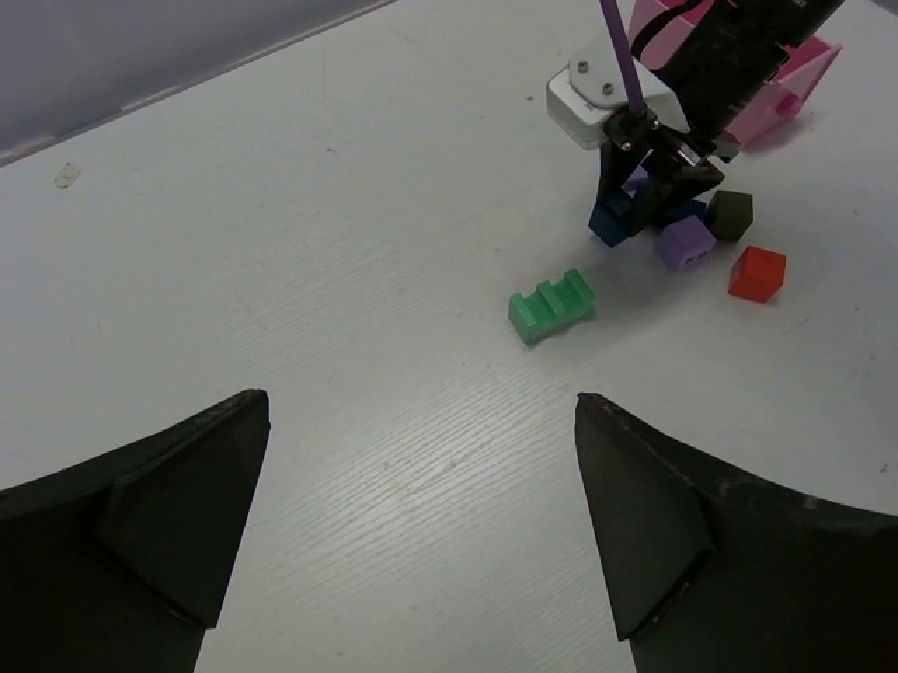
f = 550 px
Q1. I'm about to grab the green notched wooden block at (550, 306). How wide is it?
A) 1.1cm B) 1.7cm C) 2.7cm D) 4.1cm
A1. D

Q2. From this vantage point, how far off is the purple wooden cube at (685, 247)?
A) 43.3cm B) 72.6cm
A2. A

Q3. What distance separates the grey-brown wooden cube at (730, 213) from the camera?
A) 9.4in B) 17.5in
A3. B

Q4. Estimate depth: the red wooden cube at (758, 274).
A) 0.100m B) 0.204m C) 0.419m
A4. C

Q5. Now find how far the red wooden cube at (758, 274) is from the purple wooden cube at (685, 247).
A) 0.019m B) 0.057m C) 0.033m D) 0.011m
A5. B

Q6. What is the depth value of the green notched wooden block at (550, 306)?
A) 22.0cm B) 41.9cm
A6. B

